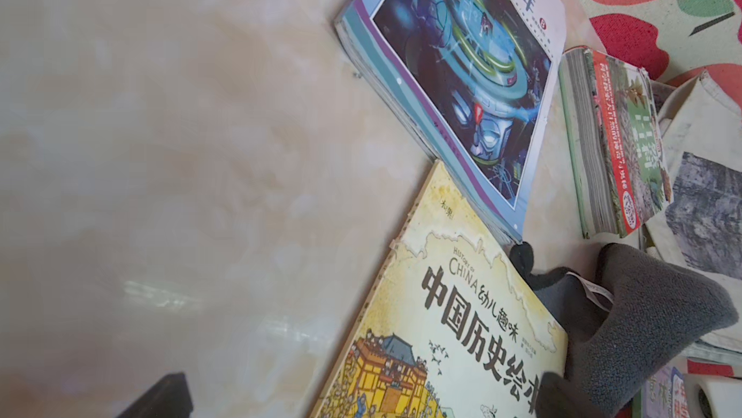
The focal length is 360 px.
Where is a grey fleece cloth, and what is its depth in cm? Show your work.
Position in the image: (674, 305)
Edge pixels: (573, 357), (689, 270)
Span in pixels = sqrt((689 - 573)**2 + (357 - 270)**2) = 145 px
Real span ~ 10.6 cm
Distance from the camera = focal length * real span / span in pixels = 360 * 10.6 / 145 = 26.3 cm
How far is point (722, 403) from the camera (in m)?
0.189
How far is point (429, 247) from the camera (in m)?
0.208
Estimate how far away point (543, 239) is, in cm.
30.5
